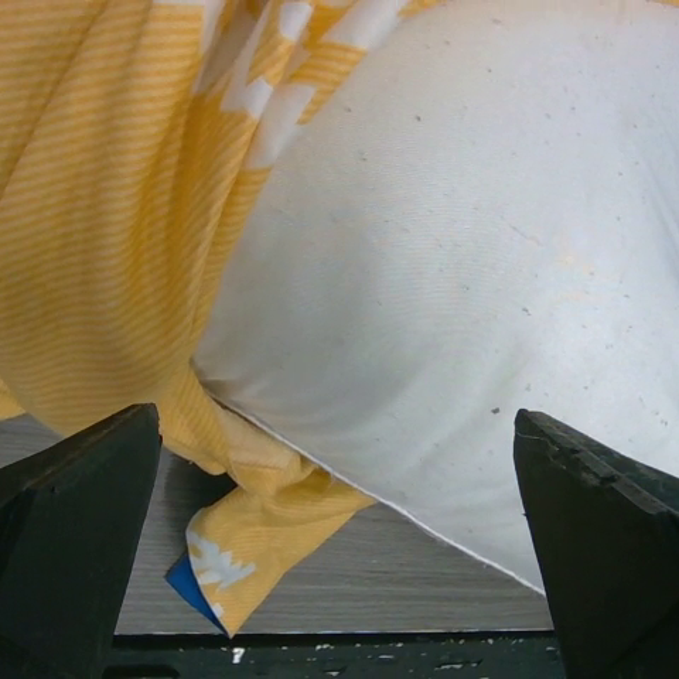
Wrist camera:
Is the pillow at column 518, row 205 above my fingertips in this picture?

yes

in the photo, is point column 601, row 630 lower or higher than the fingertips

lower

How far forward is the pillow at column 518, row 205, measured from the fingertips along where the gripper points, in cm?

7.5 cm

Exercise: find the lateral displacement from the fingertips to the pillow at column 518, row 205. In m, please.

right by 0.057 m

